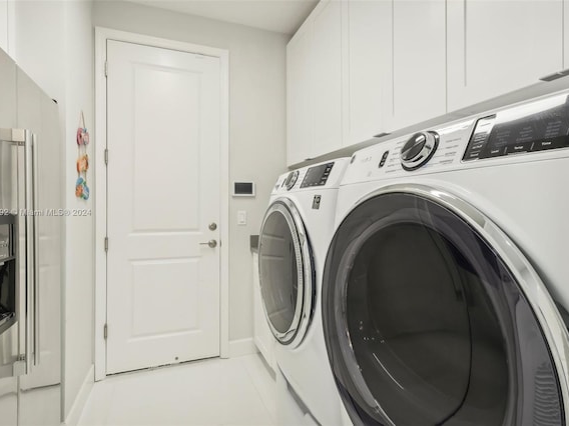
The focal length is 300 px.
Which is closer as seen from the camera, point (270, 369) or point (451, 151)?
point (451, 151)

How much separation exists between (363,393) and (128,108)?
2226 mm

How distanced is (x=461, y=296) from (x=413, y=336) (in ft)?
0.66

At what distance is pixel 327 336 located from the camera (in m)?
0.87

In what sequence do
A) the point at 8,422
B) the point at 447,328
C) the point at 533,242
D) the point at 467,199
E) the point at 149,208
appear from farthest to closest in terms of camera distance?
the point at 149,208
the point at 8,422
the point at 447,328
the point at 467,199
the point at 533,242

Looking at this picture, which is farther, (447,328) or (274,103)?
(274,103)

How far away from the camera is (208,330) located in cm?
228

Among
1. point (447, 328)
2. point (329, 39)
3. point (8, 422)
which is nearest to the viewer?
point (447, 328)

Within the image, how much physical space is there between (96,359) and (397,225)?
2232mm

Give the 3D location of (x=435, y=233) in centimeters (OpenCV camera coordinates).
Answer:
(30, 4, 59)

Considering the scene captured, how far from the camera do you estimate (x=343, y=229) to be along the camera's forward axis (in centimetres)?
81

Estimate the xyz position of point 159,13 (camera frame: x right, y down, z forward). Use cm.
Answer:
(-91, -146, 217)

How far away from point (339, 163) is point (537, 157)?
2.13ft

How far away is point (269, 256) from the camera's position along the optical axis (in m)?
1.41

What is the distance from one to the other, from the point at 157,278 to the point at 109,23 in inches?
71.5

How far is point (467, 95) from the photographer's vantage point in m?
1.01

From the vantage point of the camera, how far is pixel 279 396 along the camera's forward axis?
4.41ft

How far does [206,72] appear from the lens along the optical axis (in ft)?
7.53

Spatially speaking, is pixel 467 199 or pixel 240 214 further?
pixel 240 214

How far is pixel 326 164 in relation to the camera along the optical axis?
1.13 m

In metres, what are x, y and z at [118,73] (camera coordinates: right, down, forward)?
(-1.16, -0.98, 2.07)

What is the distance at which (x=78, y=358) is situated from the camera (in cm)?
165

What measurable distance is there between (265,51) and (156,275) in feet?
6.48
